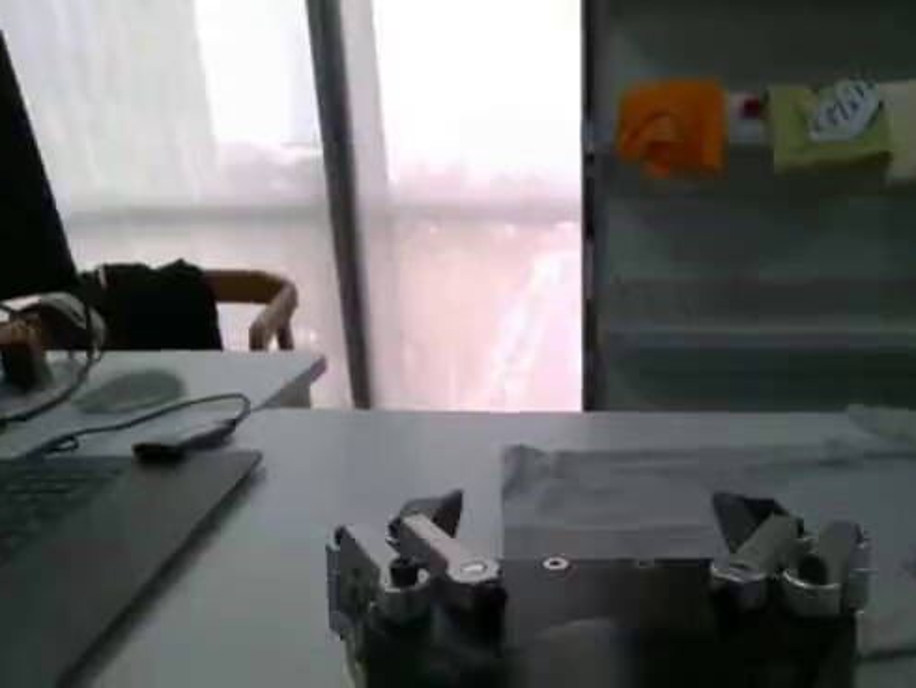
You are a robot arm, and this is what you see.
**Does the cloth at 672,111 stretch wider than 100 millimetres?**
yes

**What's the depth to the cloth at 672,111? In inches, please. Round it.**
40

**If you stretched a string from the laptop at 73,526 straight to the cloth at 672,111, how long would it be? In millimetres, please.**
953

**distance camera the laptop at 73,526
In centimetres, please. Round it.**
42

